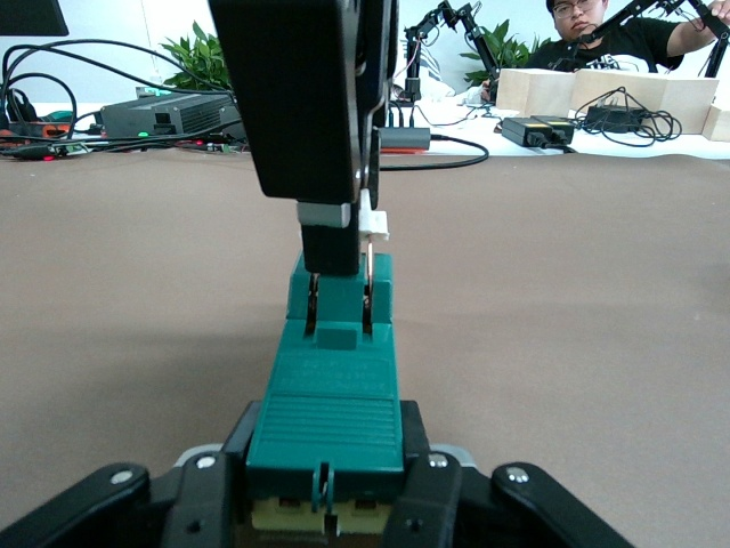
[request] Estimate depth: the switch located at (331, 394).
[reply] Around 0.14 m.
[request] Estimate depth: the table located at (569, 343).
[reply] Around 0.22 m.
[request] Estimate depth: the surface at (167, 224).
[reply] Around 0.36 m.
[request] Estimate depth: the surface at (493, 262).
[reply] Around 0.30 m.
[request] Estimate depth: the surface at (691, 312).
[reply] Around 0.24 m.
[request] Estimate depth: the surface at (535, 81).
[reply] Around 0.90 m.
